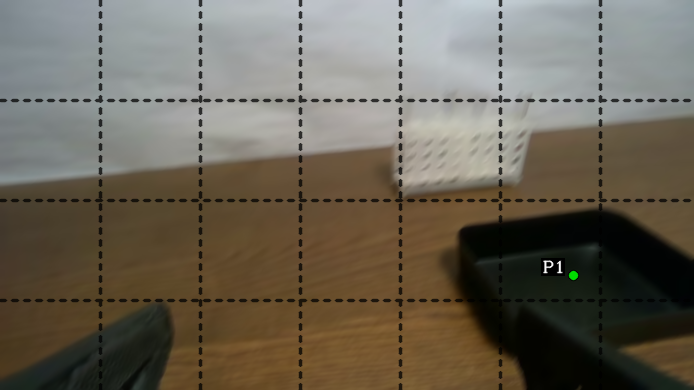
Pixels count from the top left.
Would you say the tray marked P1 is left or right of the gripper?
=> right
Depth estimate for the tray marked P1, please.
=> 0.345 metres
